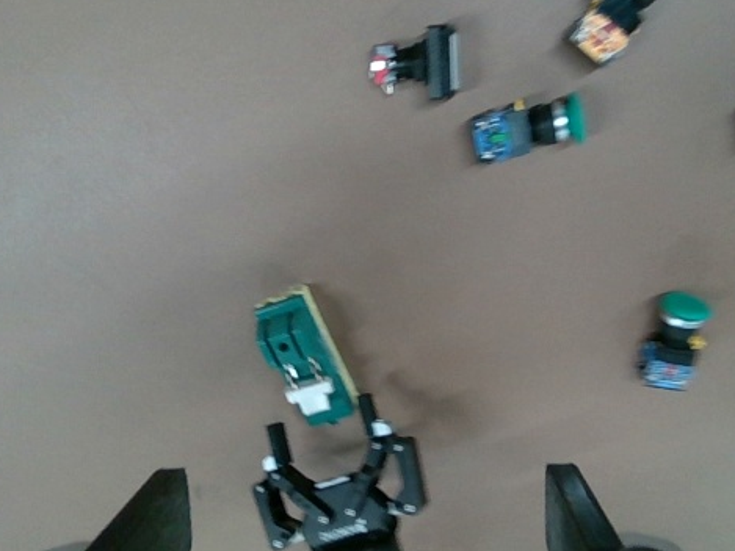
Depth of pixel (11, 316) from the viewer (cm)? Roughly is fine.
58 cm.
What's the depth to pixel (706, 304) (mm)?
476 mm.
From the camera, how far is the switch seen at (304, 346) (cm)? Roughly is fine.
49 cm.
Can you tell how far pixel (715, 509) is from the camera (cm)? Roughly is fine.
56 cm.
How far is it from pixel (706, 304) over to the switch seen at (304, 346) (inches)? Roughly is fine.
13 in.
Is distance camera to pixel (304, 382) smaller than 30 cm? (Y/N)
N.
